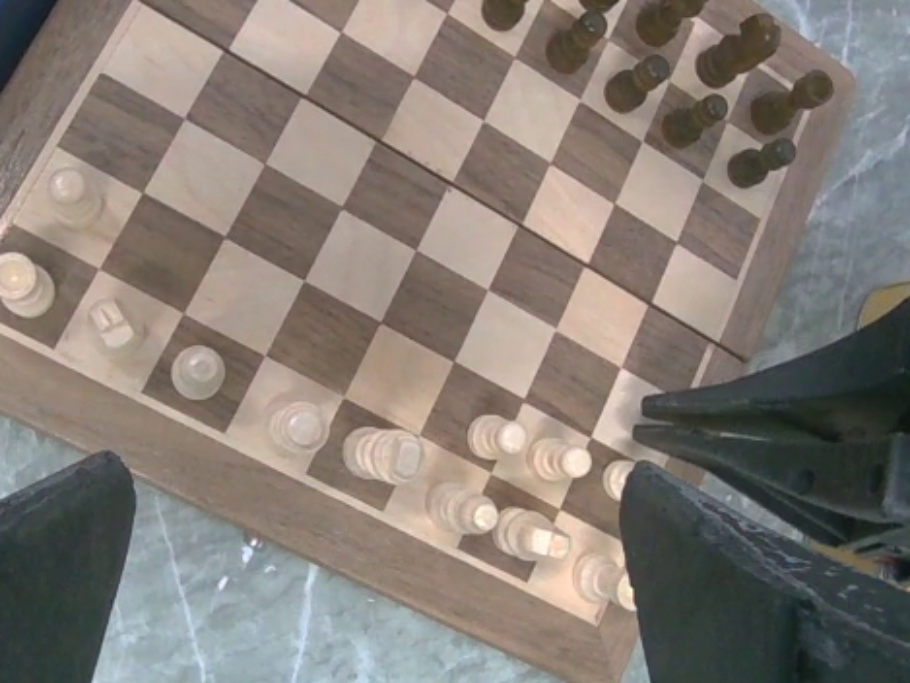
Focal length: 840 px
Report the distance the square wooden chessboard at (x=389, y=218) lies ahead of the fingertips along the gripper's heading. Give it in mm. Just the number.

154

